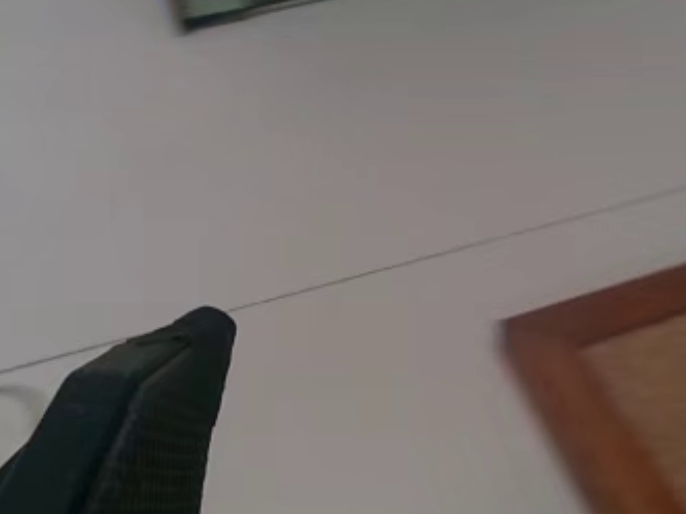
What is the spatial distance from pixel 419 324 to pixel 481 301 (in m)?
0.02

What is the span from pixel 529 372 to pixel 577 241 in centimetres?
6.5

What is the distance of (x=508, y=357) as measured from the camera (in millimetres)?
244

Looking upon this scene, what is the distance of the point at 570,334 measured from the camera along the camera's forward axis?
23.8 centimetres

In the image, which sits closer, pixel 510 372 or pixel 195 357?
pixel 195 357

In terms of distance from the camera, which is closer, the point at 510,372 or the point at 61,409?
the point at 61,409

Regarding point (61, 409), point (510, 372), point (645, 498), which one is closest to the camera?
point (61, 409)

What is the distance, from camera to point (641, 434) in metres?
0.21

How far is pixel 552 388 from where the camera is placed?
22.5 centimetres

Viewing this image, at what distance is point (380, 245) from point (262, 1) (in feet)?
0.65

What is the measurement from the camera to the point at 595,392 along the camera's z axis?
8.72 inches

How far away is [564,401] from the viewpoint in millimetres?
221

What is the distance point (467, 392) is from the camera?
237mm

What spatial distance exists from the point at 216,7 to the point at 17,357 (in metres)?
0.22

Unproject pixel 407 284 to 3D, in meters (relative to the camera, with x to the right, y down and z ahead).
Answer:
(0.022, 0.010, 0.273)

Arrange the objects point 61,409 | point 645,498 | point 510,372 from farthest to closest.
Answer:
1. point 510,372
2. point 645,498
3. point 61,409

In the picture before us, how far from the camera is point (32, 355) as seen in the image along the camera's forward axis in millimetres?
278

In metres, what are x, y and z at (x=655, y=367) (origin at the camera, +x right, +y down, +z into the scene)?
(0.090, 0.032, 0.227)

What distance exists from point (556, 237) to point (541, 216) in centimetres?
1.2

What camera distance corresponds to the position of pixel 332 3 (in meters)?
0.43

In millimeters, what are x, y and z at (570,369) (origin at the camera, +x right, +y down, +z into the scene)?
(65, 33, 228)
